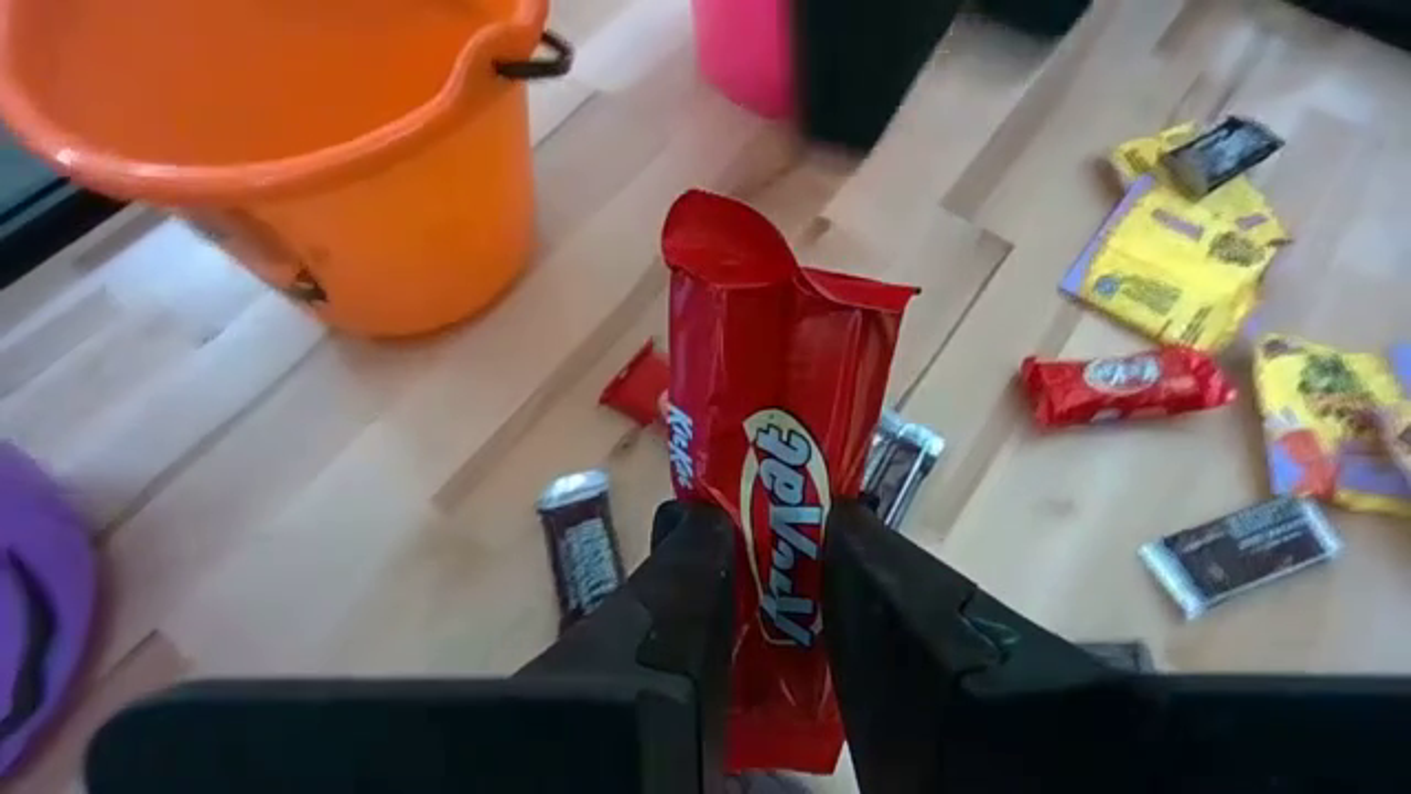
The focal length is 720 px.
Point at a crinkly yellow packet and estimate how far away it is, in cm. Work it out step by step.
Position in the image: (1169, 267)
Edges: (1100, 229), (1246, 316)
Apparent span = √((1246 - 1100)² + (316 - 229)²) = 170 px
True span ≈ 7.6 cm
Distance = focal length · true span / apparent span = 720 · 7.6 / 170 = 32.2 cm
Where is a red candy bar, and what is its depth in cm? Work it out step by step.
Position in the image: (1169, 382)
Edges: (1029, 393), (1224, 378)
Apparent span = √((1224 - 1029)² + (393 - 378)²) = 196 px
True span ≈ 8.6 cm
Distance = focal length · true span / apparent span = 720 · 8.6 / 196 = 31.6 cm
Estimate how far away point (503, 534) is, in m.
0.282
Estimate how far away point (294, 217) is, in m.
0.211
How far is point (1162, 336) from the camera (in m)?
0.324
